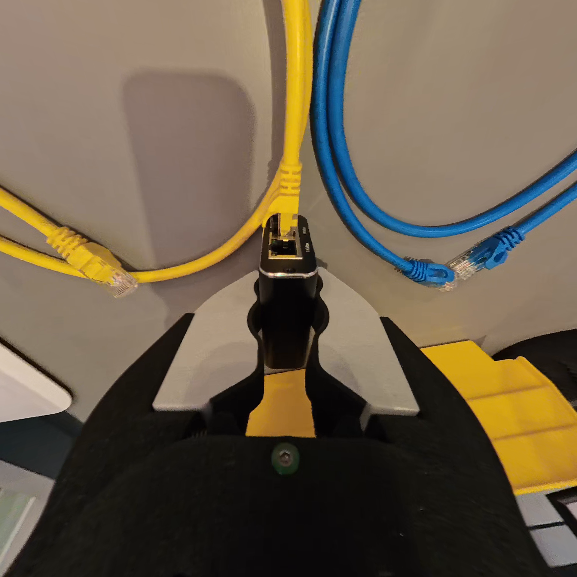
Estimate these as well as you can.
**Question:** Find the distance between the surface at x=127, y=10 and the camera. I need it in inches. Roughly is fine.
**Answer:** 3 inches

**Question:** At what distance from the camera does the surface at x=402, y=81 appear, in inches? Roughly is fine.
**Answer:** 4 inches

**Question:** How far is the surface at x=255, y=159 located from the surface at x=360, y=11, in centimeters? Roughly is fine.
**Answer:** 6 centimeters

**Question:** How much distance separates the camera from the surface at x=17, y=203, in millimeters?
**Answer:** 102 millimeters

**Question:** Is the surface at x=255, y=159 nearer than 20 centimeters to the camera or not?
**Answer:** yep

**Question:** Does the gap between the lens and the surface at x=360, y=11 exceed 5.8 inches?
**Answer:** nope

